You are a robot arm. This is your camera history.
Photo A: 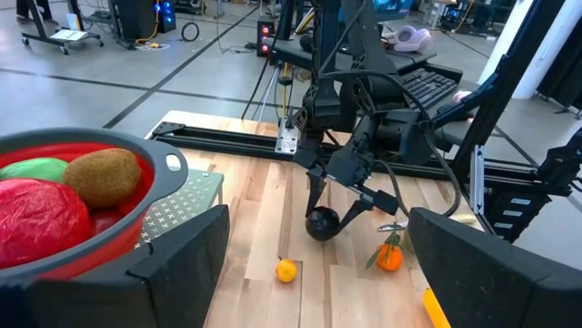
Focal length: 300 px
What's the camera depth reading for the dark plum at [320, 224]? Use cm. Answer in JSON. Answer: {"answer_cm": 49.3}
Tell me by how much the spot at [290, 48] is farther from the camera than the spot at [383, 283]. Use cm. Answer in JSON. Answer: {"answer_cm": 55.7}
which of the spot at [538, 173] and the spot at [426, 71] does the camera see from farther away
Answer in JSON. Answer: {"answer": "spot at [426, 71]"}
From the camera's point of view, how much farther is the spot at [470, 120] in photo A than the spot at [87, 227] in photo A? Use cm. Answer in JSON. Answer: {"answer_cm": 59.1}
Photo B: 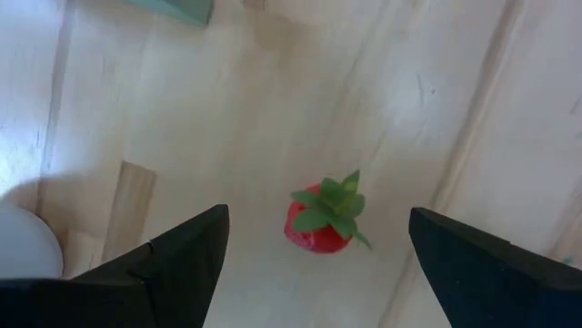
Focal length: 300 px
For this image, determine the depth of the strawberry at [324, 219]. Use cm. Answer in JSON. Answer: {"answer_cm": 12.2}
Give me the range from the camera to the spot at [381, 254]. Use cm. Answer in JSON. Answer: {"answer_cm": 14.8}
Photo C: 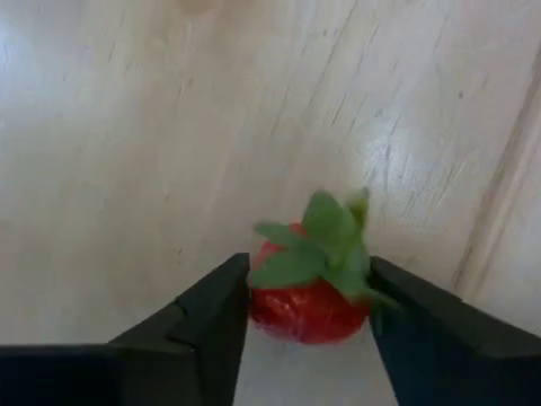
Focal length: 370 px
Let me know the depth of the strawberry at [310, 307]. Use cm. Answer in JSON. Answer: {"answer_cm": 8.7}
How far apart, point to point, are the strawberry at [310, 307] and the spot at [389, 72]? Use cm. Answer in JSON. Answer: {"answer_cm": 6.7}
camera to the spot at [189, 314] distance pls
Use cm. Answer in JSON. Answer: {"answer_cm": 6.8}
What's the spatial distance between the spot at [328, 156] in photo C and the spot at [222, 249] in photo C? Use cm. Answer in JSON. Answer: {"answer_cm": 4.1}
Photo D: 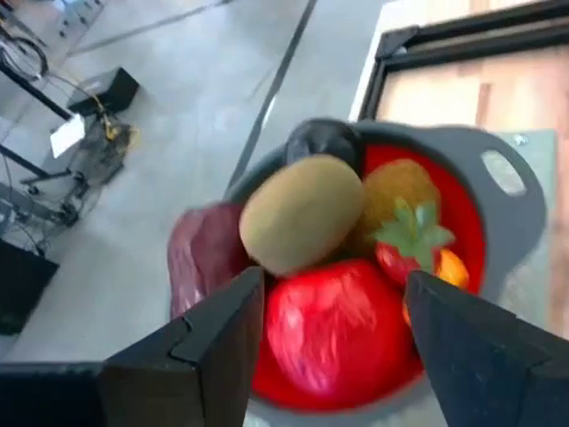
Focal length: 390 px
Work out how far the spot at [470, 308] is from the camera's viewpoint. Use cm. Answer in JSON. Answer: {"answer_cm": 7.7}
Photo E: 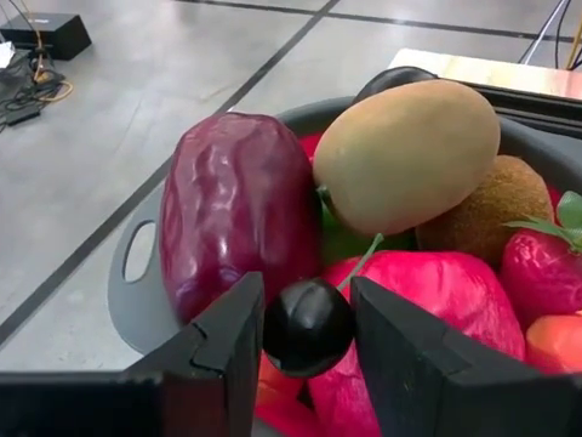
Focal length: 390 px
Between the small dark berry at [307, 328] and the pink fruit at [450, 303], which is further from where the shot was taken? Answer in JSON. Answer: {"answer": "pink fruit"}
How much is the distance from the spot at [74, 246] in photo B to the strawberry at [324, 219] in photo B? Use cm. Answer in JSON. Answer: {"answer_cm": 15.2}
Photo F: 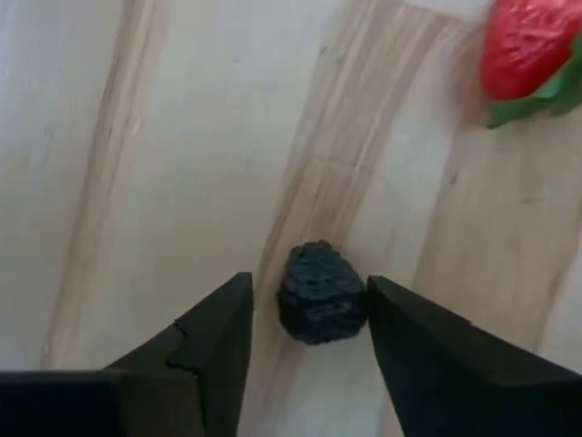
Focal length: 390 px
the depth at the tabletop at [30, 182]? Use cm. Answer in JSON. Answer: {"answer_cm": 10.9}
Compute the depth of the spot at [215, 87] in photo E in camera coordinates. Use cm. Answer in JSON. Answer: {"answer_cm": 229.8}
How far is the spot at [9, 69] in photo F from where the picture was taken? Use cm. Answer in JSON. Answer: {"answer_cm": 10.7}
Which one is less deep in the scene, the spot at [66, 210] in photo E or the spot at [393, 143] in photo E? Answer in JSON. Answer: {"answer": "spot at [393, 143] in photo E"}
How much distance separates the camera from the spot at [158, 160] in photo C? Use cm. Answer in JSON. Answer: {"answer_cm": 10.7}
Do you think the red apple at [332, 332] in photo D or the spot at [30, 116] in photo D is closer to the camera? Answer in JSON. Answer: {"answer": "red apple at [332, 332] in photo D"}
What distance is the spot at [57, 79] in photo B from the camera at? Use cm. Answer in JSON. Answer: {"answer_cm": 15.7}
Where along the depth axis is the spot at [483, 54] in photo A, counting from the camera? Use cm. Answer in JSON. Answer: {"answer_cm": 445.4}
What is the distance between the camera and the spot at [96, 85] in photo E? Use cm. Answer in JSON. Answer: {"answer_cm": 244.6}
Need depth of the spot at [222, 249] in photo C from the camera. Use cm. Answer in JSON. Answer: {"answer_cm": 10.8}
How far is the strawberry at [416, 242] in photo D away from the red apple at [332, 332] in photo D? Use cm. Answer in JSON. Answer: {"answer_cm": 5.9}
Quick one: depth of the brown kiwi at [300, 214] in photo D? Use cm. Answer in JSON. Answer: {"answer_cm": 19.7}
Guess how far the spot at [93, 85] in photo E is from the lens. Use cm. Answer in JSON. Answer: {"answer_cm": 244.9}
